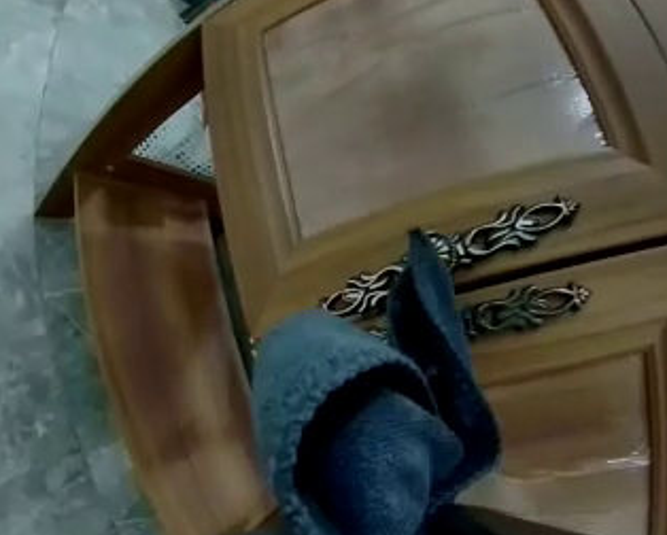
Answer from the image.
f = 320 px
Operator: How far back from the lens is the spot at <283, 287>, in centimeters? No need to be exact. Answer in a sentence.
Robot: The depth of the spot at <283, 287> is 20 centimeters.
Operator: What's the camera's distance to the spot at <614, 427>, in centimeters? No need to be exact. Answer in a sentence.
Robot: From the lens, the spot at <614, 427> is about 11 centimeters away.
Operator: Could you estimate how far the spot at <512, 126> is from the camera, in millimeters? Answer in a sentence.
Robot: Seen from the camera, the spot at <512, 126> lies at a depth of 148 millimeters.
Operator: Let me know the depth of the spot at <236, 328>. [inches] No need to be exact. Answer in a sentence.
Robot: The spot at <236, 328> has a depth from the camera of 21 inches.
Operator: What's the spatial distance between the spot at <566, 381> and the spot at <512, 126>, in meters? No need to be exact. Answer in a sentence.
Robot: A straight line from the spot at <566, 381> to the spot at <512, 126> would be 0.14 meters long.
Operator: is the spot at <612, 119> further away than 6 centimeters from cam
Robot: yep
